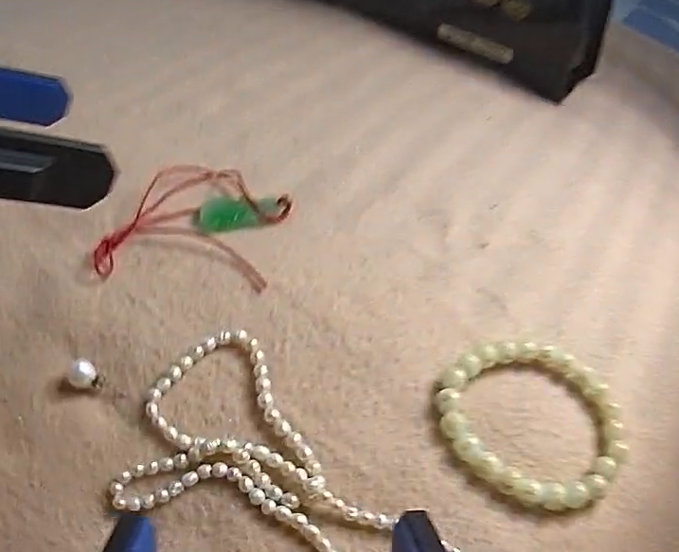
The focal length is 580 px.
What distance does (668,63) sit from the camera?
0.402 m

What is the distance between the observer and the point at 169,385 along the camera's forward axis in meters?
0.163

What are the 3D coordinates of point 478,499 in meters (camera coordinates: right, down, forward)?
(0.040, 0.060, 0.150)

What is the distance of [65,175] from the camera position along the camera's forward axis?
14.1cm

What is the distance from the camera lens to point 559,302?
203 millimetres

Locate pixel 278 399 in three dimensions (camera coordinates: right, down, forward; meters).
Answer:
(-0.017, 0.035, 0.164)

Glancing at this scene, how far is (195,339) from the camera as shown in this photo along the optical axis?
176mm

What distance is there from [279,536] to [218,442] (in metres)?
0.030

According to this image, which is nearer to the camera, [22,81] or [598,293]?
[22,81]

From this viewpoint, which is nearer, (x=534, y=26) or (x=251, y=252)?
(x=251, y=252)

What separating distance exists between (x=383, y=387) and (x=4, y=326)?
0.127 m

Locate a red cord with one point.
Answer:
(106,255)

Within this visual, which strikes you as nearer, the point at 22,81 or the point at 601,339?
the point at 22,81

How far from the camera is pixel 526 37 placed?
29.9 cm

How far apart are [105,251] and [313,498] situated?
116mm

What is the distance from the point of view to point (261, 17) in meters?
0.345

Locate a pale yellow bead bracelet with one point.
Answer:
(531,436)

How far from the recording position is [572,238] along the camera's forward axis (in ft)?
0.751

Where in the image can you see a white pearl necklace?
(249,455)

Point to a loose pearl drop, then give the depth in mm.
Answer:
[81, 372], 158 mm

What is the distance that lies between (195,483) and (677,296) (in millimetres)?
200
